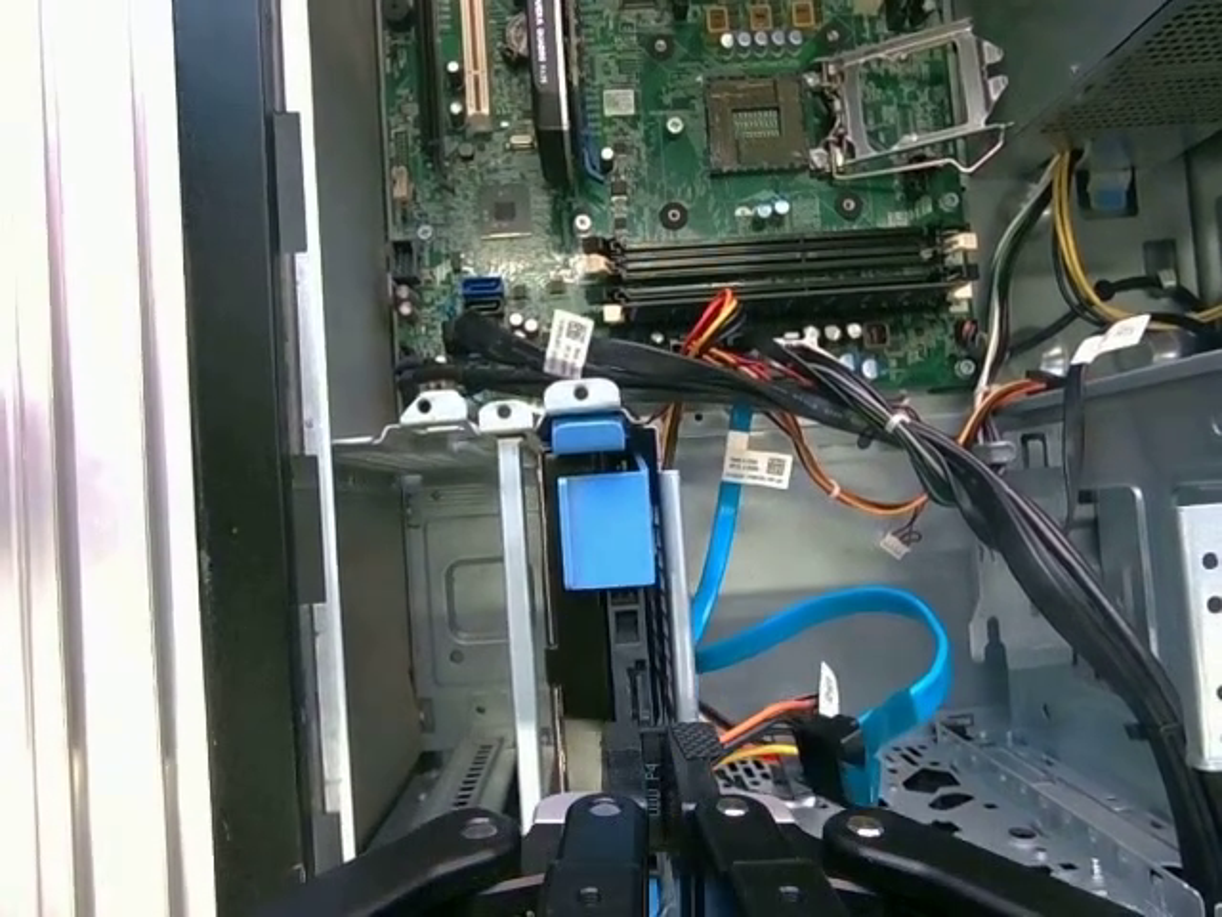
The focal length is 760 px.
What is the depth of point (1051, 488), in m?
0.265
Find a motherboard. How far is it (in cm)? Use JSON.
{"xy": [608, 161], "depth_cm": 31.5}
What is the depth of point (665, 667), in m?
0.183
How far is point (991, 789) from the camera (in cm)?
26.6
